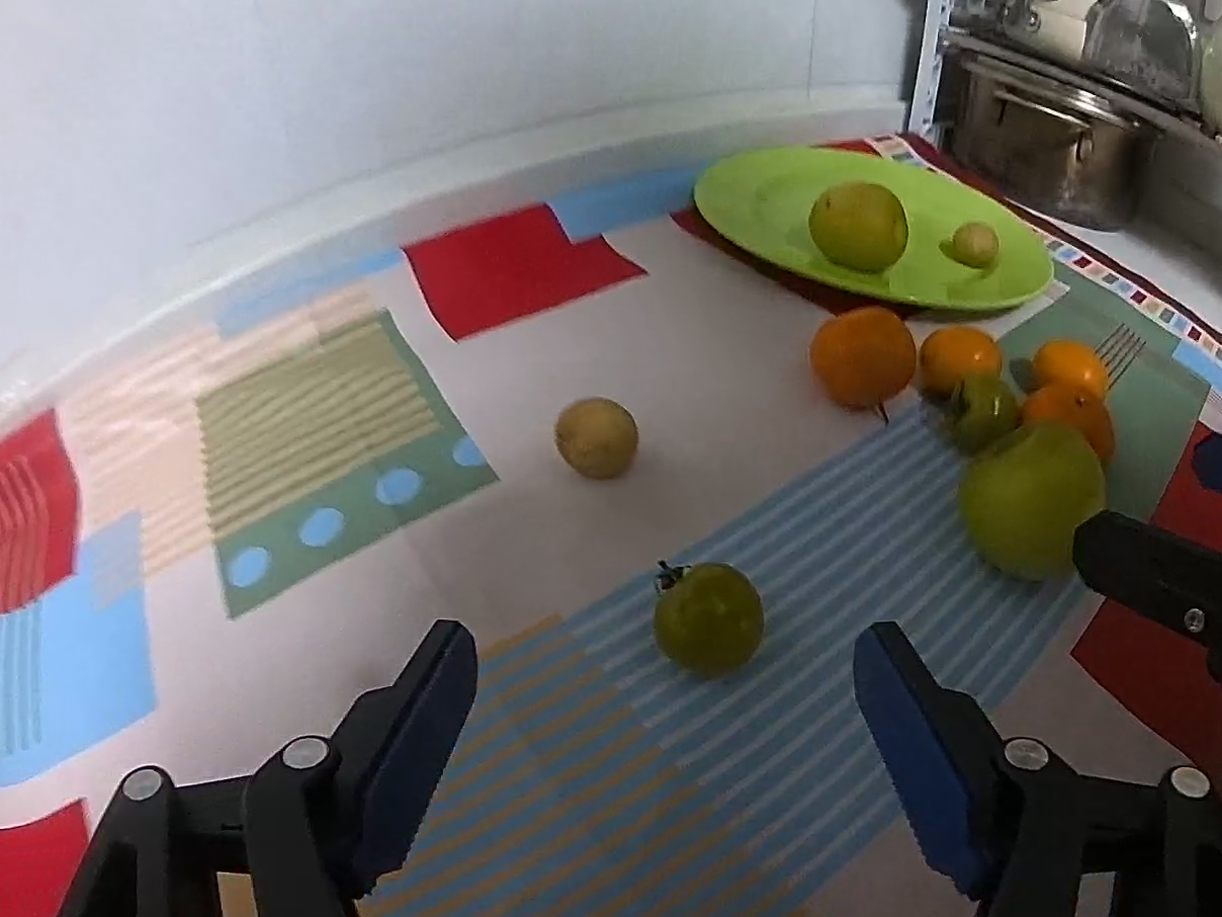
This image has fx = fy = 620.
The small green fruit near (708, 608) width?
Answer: It's about 3 cm across.
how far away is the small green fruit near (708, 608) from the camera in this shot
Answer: It's 15 cm away.
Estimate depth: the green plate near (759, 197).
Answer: 36 cm or so.
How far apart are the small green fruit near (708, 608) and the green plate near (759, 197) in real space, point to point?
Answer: approx 29 cm
